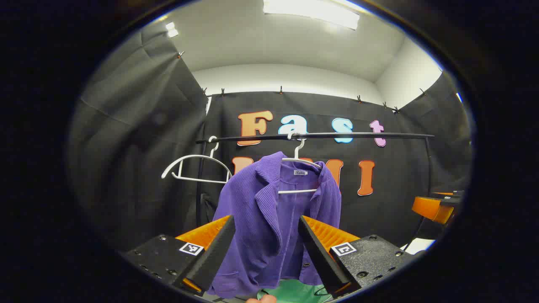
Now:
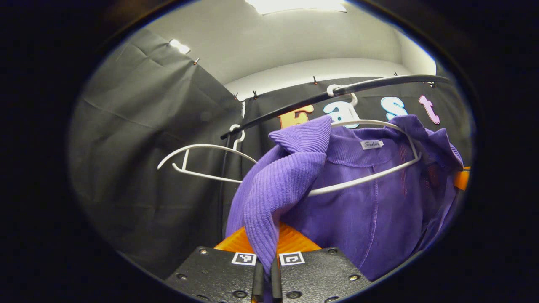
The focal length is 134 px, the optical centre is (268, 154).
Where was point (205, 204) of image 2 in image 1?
[172, 196]
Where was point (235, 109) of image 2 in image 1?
[201, 103]
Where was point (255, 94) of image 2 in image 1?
[222, 92]
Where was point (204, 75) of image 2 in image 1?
[183, 70]
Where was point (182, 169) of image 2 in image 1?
[179, 176]
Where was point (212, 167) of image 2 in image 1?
hidden
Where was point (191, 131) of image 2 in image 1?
[162, 127]
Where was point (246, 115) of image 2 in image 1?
[210, 111]
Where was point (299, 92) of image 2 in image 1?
[264, 98]
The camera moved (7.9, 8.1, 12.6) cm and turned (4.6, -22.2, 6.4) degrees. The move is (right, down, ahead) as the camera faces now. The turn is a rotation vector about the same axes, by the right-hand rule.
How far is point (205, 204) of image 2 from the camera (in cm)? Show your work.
Same point in image 1: (172, 196)
Lens distortion: too large to triangulate
Estimated depth ≈ 64.6 cm
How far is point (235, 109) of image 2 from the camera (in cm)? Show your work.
Same point in image 1: (201, 103)
Lens distortion: too large to triangulate
Estimated depth ≈ 107.6 cm
